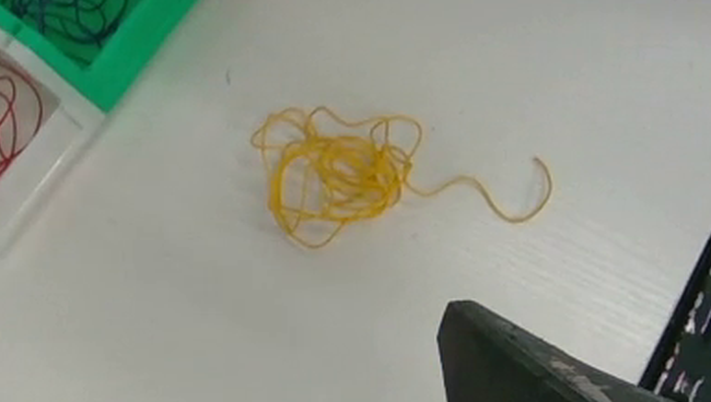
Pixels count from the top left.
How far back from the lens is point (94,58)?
Roughly 51.9 centimetres from the viewpoint.
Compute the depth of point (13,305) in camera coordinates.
48.7 centimetres, roughly.
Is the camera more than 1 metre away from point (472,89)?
no
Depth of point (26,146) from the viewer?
Roughly 50.5 centimetres.
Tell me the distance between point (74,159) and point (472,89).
About 26.3 centimetres, straight-line.
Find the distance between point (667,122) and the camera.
Point (667,122) sits about 52.5 centimetres away.
